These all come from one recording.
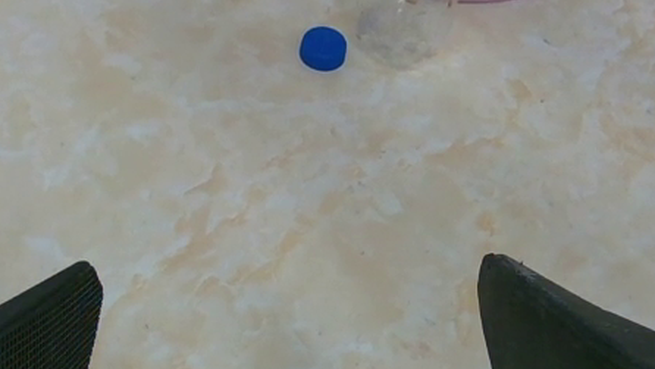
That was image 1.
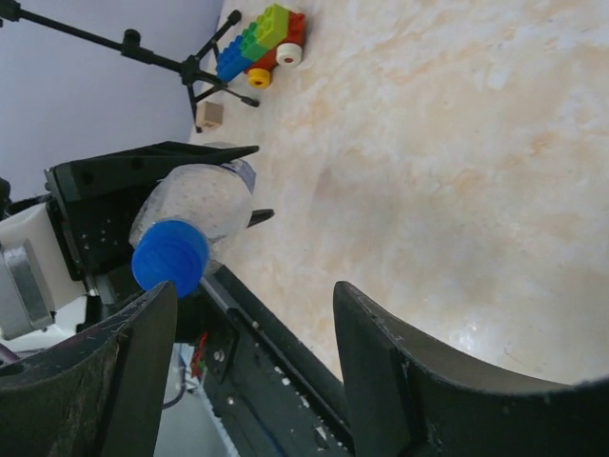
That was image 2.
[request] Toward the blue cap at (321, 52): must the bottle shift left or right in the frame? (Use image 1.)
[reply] Left
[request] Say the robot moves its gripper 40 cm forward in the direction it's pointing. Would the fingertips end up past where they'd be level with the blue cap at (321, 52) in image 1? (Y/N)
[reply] Y
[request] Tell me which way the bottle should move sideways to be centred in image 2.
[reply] Right
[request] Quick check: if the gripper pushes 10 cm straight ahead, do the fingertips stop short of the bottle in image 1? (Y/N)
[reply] Y
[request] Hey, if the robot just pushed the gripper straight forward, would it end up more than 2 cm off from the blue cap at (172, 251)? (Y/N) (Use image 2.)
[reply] Y
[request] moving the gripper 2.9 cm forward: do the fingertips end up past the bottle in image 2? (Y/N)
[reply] N
